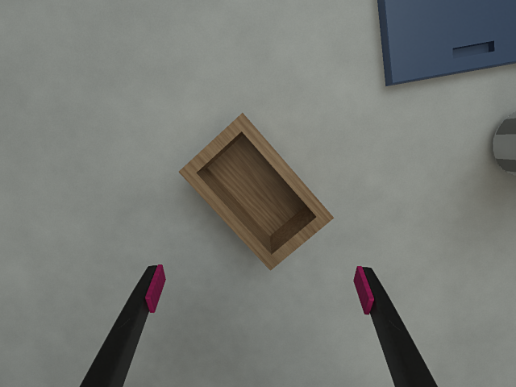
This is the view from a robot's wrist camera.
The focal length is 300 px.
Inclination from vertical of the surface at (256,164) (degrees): 90
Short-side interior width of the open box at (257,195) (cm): 4.0
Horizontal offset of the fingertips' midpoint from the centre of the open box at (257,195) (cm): 1.9
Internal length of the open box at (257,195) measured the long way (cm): 7.5
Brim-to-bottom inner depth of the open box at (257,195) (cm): 4.1
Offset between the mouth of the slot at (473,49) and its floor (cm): 0.6
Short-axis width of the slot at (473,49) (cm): 0.7
